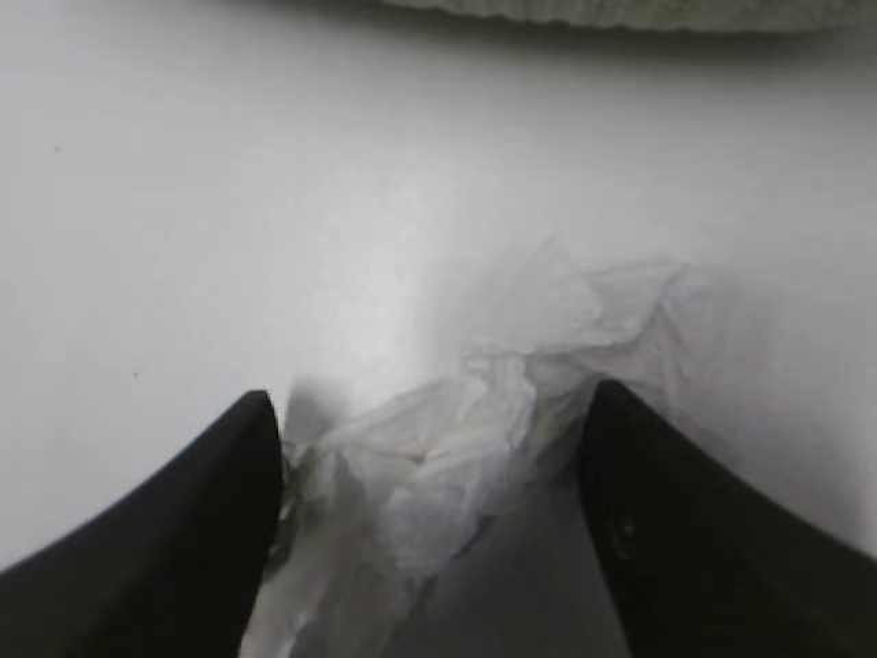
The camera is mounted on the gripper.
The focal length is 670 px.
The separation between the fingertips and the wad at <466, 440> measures 1.0 cm.
